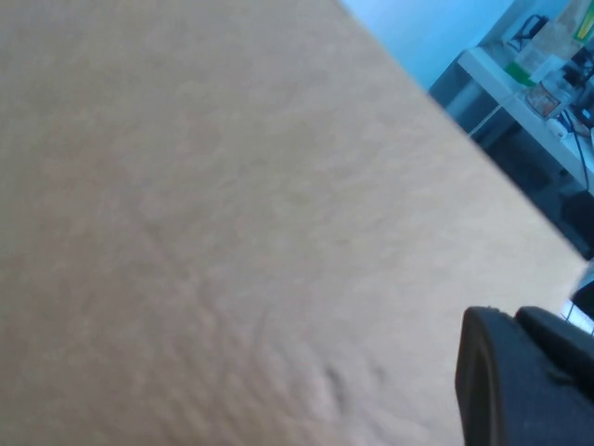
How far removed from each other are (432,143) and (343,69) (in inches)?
2.51

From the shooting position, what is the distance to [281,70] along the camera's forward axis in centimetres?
29.0

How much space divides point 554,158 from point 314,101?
3.850ft

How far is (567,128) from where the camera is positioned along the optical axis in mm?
1336

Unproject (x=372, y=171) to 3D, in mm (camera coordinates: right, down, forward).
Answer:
(36, -28, 276)

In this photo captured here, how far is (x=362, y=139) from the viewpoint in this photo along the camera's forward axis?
0.940ft

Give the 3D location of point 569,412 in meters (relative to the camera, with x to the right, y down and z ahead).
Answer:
(0.037, 0.025, 0.078)

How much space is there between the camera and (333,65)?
1.017 feet

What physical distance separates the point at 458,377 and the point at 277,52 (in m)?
0.220

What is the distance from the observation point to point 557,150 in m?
1.295

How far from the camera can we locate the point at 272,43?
299mm

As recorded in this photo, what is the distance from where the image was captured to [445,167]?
302 mm

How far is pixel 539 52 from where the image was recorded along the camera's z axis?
1.680 m

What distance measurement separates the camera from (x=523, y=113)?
1.451m

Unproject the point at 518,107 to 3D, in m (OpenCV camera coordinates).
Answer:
(0.571, -0.315, 1.483)
